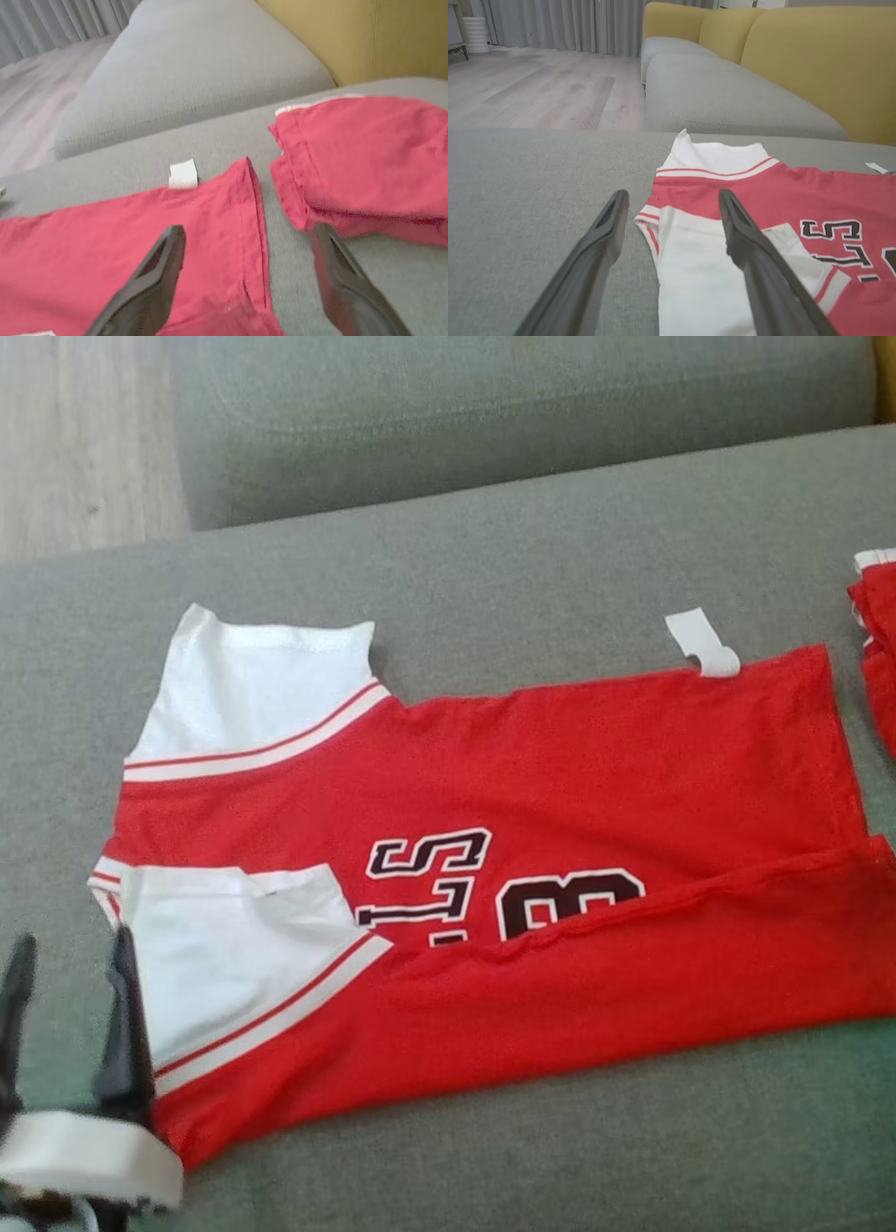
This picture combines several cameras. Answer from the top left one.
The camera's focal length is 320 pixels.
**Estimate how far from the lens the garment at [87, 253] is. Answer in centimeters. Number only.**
24.9

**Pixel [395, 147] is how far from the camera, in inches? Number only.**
9.4

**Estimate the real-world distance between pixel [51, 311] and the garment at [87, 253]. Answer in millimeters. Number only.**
49

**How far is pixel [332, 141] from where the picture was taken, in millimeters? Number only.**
252

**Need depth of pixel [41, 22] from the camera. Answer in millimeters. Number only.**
3354

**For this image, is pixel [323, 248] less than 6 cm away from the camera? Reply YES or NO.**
NO

